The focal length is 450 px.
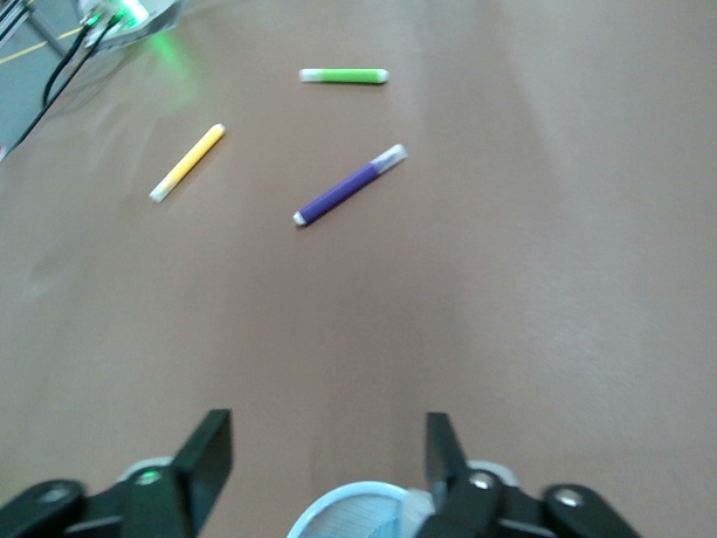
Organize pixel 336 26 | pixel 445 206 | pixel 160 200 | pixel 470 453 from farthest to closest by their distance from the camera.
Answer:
1. pixel 336 26
2. pixel 160 200
3. pixel 445 206
4. pixel 470 453

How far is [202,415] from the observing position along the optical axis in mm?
382

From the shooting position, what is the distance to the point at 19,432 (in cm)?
44.1

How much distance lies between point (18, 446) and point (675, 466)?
21.26 inches

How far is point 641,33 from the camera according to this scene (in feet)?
1.504

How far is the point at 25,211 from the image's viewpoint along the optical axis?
2.243 ft

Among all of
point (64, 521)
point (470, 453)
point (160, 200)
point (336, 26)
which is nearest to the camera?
point (64, 521)

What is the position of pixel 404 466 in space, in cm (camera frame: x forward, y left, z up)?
(30.6, -3.1, -13.4)

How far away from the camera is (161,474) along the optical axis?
0.114m

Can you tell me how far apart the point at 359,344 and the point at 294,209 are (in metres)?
0.183

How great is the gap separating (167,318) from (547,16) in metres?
0.545

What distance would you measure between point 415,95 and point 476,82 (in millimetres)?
69

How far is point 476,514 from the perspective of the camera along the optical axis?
9.8 cm

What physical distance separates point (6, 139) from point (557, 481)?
3.467ft

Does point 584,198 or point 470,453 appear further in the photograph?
point 584,198

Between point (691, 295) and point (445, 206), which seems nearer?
point (691, 295)

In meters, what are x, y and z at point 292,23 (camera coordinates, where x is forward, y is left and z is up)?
(0.732, 0.107, 0.400)

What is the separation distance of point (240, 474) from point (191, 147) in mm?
452

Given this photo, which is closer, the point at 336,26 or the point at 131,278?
the point at 131,278

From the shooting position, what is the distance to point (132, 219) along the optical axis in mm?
576

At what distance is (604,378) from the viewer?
0.294 meters

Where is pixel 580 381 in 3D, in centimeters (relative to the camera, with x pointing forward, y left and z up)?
(29.8, -14.7, -7.5)

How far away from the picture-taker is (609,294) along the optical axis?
1.060 feet
